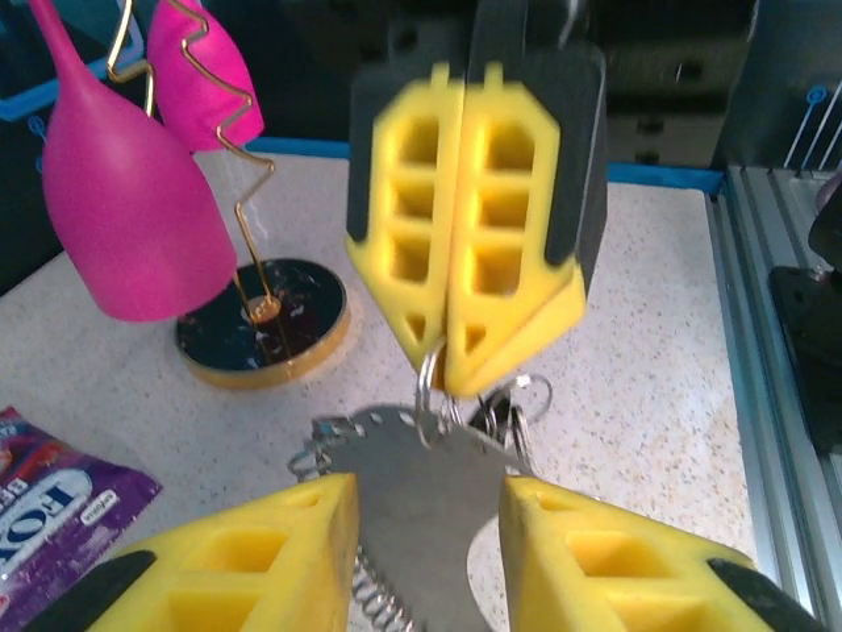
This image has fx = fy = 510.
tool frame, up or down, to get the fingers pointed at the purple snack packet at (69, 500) Move the gripper down.
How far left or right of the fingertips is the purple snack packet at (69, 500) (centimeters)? 23.3 cm to the left, roughly.
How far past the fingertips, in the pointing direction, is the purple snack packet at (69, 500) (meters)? Around 0.167 m forward.
